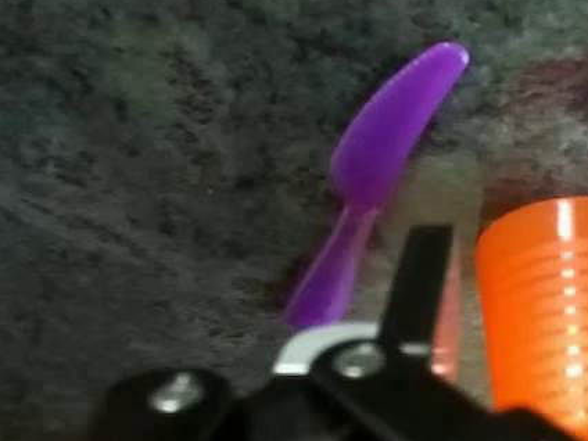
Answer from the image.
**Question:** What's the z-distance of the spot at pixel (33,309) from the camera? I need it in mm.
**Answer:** 443 mm

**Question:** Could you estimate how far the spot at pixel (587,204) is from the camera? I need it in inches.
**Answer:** 13.3 in

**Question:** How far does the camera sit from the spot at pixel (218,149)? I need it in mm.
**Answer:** 339 mm

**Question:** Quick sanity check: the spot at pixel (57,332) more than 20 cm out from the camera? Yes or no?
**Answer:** Yes

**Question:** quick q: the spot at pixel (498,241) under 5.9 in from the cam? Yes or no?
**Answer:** No

